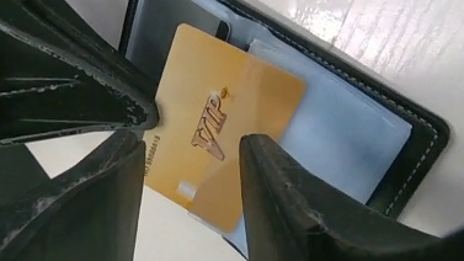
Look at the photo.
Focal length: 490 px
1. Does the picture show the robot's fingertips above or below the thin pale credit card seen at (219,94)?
below
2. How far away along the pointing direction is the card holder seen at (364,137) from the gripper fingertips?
10 millimeters
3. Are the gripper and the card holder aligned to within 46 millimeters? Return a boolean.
false
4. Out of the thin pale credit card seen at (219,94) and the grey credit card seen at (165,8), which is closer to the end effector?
the thin pale credit card
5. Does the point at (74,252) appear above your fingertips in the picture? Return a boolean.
false
